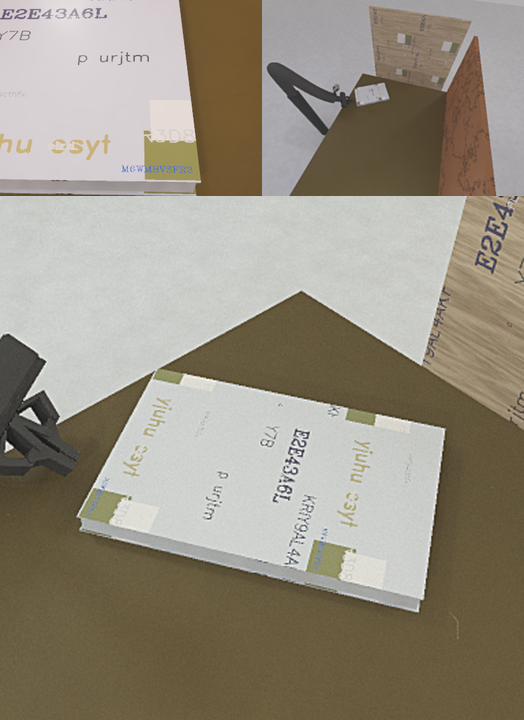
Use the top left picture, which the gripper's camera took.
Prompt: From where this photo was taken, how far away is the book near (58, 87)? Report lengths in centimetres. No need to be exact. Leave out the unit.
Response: 23

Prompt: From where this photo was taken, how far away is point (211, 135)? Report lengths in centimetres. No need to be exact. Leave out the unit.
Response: 22

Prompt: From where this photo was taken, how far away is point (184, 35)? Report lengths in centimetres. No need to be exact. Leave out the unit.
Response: 28

